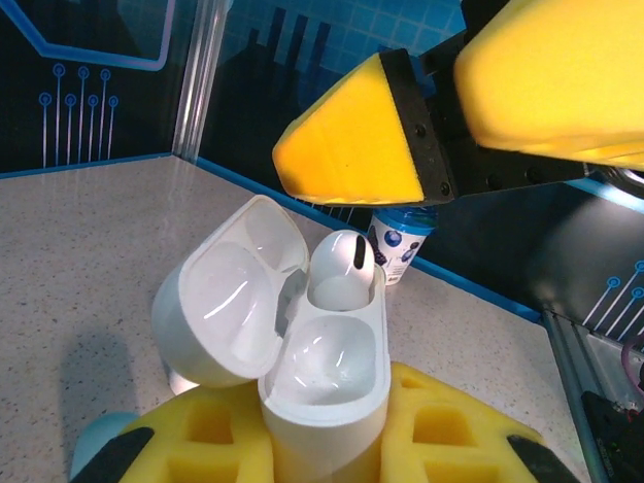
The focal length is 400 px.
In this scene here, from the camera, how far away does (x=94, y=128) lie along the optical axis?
619mm

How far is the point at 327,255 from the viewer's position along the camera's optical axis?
9.1 cm

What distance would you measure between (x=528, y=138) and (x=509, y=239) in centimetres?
64.3

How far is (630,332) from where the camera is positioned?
0.619m

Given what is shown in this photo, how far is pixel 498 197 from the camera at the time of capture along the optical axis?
0.635m

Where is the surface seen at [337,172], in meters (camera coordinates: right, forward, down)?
(0.005, 0.134, -0.023)

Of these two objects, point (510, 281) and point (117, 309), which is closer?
point (117, 309)

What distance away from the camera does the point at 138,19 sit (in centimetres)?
60.7

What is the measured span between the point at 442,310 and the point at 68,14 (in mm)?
624

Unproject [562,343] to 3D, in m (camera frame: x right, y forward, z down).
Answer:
(0.341, 0.563, 0.145)

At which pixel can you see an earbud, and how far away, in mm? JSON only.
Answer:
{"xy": [339, 266], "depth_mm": 89}

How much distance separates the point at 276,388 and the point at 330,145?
3.56 inches

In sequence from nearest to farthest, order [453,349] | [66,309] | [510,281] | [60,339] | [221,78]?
[60,339], [66,309], [453,349], [510,281], [221,78]

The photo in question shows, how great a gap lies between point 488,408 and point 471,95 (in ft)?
0.173

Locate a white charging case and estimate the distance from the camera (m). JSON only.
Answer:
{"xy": [329, 398], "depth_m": 0.062}

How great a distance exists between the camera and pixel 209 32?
0.714 metres

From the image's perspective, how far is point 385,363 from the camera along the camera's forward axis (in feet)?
0.220

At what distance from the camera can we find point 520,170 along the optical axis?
0.465ft
